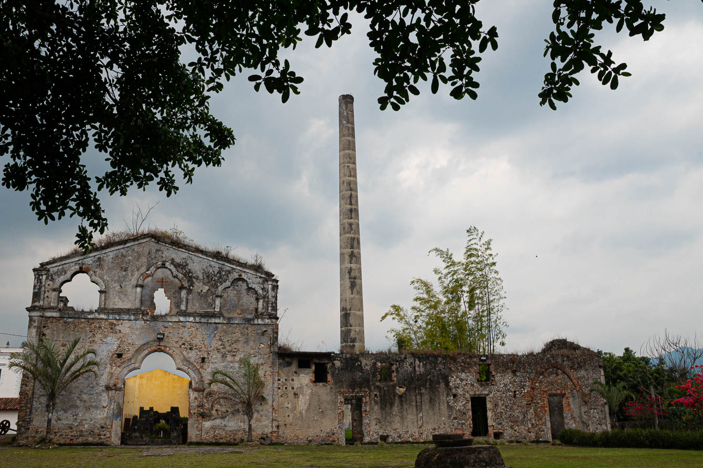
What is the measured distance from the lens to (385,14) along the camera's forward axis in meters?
5.77

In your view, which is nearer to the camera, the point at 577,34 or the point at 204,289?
the point at 577,34

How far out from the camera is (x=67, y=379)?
19086 millimetres

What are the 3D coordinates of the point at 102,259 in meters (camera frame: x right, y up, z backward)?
(-9.61, -0.99, -21.32)

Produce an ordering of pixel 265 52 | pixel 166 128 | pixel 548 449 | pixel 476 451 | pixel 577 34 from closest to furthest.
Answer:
pixel 577 34
pixel 265 52
pixel 166 128
pixel 476 451
pixel 548 449

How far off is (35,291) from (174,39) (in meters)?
16.2

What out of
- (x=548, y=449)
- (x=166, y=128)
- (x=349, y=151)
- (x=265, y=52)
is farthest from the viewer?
(x=349, y=151)

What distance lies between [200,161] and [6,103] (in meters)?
3.07

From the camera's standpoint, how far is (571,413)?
78.1 ft

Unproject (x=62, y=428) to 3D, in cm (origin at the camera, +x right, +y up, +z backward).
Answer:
(-1008, -680, -1917)

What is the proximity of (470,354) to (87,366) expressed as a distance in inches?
590

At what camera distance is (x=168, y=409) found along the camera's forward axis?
29602mm

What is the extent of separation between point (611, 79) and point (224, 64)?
4964 millimetres

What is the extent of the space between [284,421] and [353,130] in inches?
612

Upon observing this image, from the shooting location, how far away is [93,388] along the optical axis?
1989cm

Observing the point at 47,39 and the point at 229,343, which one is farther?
the point at 229,343

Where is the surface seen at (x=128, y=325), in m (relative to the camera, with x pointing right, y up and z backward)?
(-8.36, -3.45, -20.74)

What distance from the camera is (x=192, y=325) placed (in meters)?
21.3

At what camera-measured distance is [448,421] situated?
2264 cm

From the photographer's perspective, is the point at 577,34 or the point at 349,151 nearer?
the point at 577,34

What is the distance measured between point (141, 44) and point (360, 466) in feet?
31.3

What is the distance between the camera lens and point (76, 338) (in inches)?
793

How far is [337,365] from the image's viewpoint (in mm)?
22246
